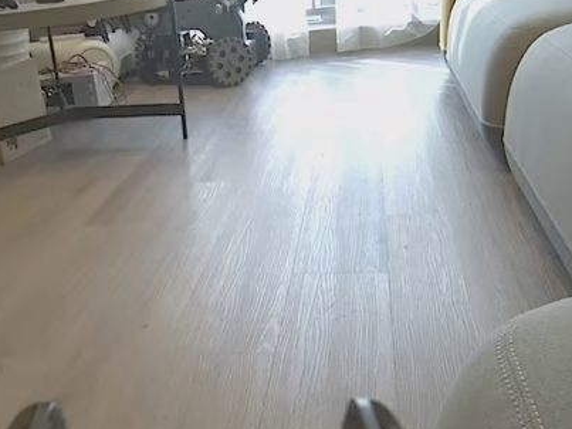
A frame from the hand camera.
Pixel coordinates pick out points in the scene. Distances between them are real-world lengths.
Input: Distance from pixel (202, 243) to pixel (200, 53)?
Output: 6.7 ft
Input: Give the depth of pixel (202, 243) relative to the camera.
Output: 5.2 ft
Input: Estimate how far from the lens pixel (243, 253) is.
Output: 5.0 ft
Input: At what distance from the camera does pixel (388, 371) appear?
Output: 3.5 ft
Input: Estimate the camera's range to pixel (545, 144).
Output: 4.4 ft
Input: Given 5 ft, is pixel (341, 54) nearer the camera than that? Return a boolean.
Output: False
